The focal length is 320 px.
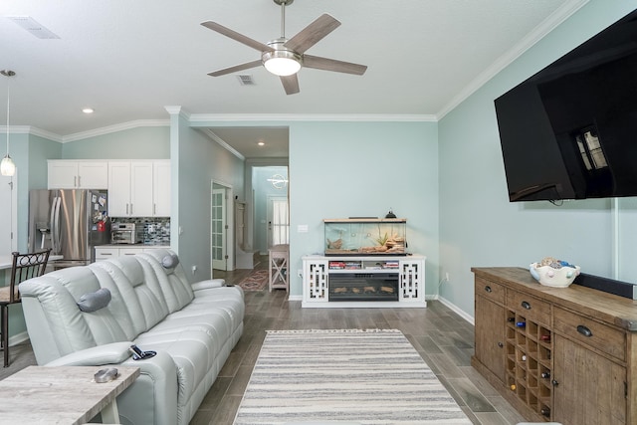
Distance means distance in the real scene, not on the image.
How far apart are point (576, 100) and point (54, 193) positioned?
627 centimetres

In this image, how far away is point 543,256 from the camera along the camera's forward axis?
2730 mm

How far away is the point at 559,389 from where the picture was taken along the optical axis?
1.78 meters

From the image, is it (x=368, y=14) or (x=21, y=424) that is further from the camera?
(x=368, y=14)

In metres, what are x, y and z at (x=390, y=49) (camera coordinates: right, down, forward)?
(0.68, -1.53, 2.99)

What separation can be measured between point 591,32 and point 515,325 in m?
2.13

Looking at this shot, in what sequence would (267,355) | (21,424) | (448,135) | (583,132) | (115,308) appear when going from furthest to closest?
1. (448,135)
2. (267,355)
3. (115,308)
4. (583,132)
5. (21,424)

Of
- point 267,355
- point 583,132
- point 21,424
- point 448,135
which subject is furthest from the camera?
point 448,135

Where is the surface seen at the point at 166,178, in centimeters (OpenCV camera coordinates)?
(-240, -54, 504)

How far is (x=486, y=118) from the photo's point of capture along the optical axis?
11.7 ft

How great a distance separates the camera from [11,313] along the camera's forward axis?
10.7ft

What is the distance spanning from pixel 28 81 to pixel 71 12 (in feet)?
5.86

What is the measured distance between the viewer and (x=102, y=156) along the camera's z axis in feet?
18.2

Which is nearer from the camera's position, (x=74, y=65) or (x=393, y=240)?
(x=74, y=65)

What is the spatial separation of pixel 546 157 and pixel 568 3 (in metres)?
1.19

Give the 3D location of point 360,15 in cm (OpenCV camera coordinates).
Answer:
(33, -153, 248)

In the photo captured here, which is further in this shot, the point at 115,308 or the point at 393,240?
the point at 393,240

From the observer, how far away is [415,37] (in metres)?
2.78

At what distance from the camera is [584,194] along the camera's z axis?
6.65 ft

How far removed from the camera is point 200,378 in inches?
84.0

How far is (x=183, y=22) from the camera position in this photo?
2543mm

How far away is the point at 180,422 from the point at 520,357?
224cm

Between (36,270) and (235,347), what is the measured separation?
2.46 metres
